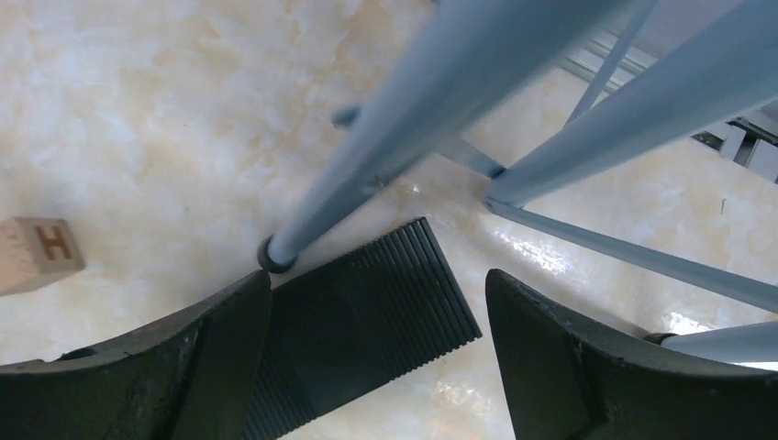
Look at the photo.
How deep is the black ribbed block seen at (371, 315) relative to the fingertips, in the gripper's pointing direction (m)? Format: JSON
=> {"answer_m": 0.010}
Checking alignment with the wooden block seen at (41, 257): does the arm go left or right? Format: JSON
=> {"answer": "left"}
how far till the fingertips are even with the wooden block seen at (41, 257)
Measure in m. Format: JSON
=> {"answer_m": 0.028}
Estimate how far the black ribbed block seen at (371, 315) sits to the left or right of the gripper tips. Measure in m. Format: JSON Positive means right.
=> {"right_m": -0.005}
